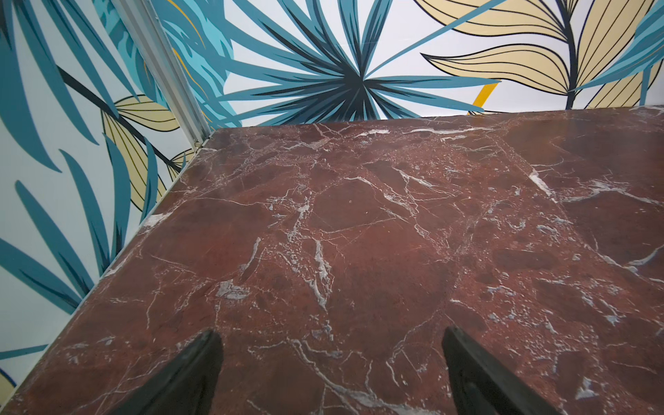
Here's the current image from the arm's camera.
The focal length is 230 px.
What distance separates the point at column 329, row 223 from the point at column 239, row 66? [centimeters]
The point at column 329, row 223 and the point at column 239, row 66 are 30.6 centimeters apart.
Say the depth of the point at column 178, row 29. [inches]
Looking through the camera, the point at column 178, row 29 is about 14.0 inches away.
